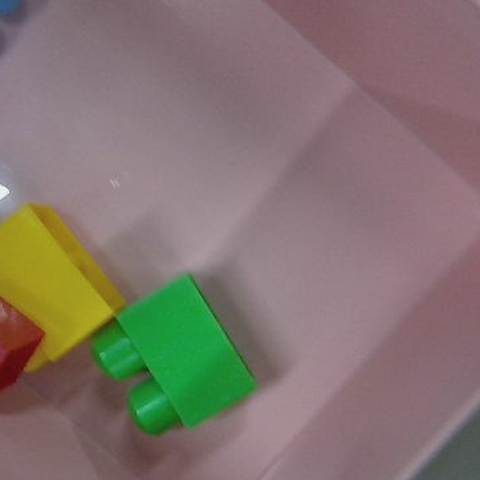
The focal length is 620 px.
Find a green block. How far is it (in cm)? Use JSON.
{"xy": [170, 337], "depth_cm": 27.8}
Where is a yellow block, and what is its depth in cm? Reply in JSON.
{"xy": [31, 259], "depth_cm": 27.8}
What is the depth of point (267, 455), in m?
0.32
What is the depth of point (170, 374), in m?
0.28
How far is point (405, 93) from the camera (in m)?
0.28
